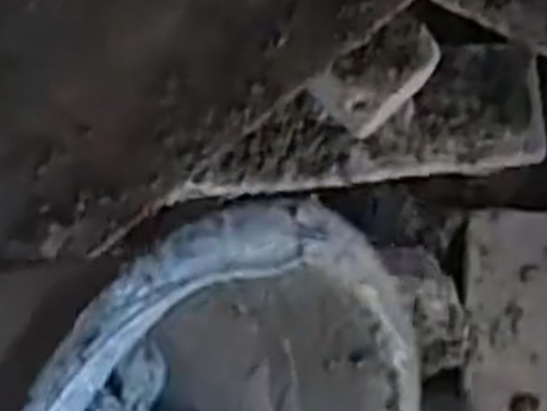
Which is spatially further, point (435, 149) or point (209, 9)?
point (435, 149)

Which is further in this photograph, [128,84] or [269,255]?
[128,84]

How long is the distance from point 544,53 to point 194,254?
527mm

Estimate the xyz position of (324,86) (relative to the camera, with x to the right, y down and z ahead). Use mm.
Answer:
(33, -78, 739)

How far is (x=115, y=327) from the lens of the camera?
34.8 cm

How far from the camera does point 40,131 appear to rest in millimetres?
738

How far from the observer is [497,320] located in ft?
2.750

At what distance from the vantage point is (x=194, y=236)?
0.373 m

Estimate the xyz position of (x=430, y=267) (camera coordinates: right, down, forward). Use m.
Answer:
(0.113, 0.044, 0.823)

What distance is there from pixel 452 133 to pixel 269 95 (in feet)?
0.495

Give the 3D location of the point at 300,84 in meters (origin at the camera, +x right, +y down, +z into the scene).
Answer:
(0.018, -0.079, 0.736)

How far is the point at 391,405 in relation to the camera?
0.515 m

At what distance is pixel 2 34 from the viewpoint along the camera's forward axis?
73.5 cm

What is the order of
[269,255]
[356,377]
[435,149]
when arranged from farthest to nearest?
[435,149] → [356,377] → [269,255]

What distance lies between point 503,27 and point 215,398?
15.84 inches

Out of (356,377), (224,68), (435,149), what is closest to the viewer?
(356,377)

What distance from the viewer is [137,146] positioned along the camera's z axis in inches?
28.82

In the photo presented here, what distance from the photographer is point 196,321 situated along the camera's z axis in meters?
0.539

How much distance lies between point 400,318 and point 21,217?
32.7cm

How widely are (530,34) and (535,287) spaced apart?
0.603 ft

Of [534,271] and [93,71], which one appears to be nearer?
[93,71]

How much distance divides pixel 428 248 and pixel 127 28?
0.292m

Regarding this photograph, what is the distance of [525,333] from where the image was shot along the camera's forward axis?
0.829 metres
